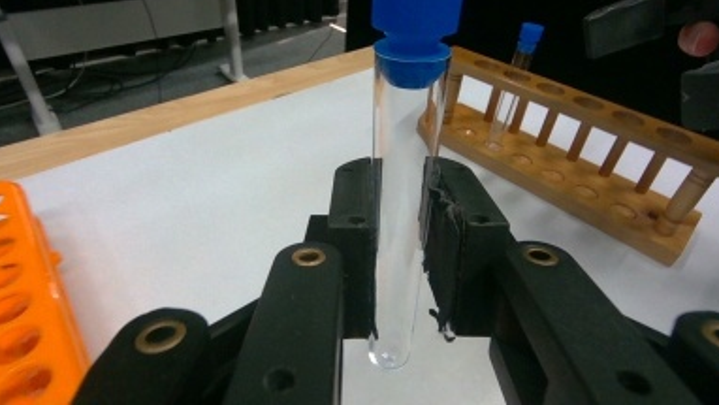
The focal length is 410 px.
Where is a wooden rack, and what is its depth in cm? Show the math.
Position in the image: (648, 219)
Edges: (564, 209), (604, 101)
Size in the image = √((604 - 564)² + (209 - 101)²) = 115 px
Physical size ≈ 9.0 cm
Distance = focal length × physical size / size in the image = 410 × 9.0 / 115 = 32.1 cm
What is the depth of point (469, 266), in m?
0.074
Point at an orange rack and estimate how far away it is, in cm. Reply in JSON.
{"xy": [25, 356], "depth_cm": 16.8}
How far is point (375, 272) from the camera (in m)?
0.084
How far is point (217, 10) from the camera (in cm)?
167.9
